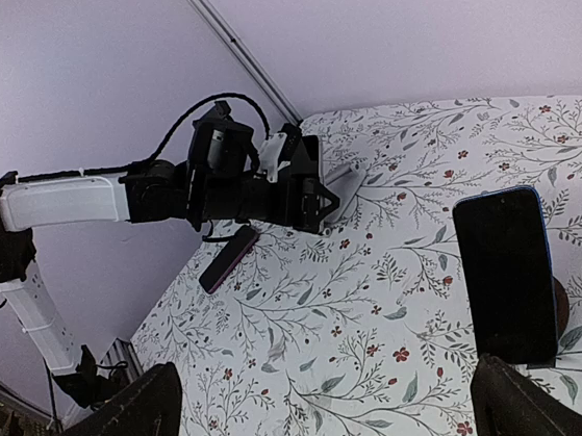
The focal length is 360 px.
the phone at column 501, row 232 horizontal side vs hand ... Right.
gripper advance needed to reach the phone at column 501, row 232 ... 14.7 cm.
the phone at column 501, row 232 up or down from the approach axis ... Down.
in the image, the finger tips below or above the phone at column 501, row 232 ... Below.
